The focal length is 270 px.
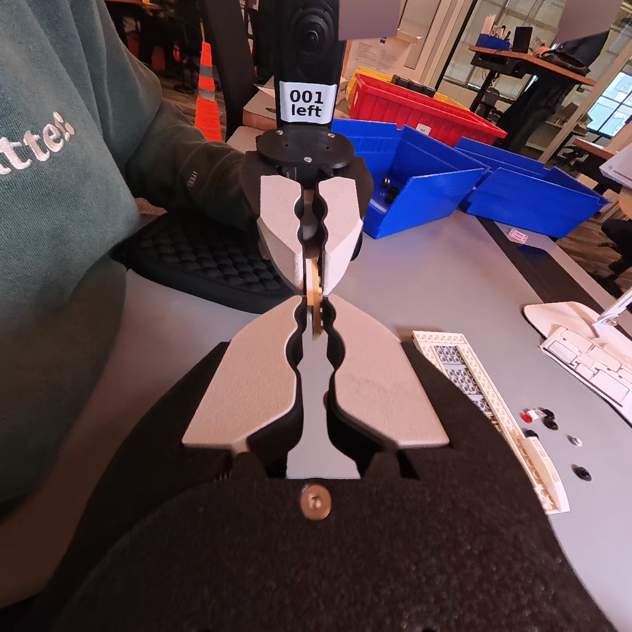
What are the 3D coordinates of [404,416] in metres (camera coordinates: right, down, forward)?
(0.023, 0.026, 0.069)

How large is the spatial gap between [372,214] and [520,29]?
3.780m

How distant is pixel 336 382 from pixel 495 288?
1.418 ft

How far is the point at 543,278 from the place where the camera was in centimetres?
47.5

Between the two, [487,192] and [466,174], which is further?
[487,192]

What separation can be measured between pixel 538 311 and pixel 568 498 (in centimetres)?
26.3

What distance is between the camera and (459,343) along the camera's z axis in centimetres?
28.6

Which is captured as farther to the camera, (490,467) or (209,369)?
(209,369)

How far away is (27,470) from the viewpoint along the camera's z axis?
129mm

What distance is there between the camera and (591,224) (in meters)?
3.624

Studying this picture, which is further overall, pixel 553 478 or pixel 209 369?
pixel 553 478

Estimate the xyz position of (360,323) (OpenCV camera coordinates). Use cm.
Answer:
(1.8, 0.3, 10.6)

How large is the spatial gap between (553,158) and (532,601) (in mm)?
6764

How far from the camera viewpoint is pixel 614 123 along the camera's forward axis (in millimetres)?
4453

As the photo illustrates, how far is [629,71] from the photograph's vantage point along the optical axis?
4.106 meters

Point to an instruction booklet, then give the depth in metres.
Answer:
[598, 369], 0.322 metres

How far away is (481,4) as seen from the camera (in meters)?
4.726

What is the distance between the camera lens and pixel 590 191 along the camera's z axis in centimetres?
59.1
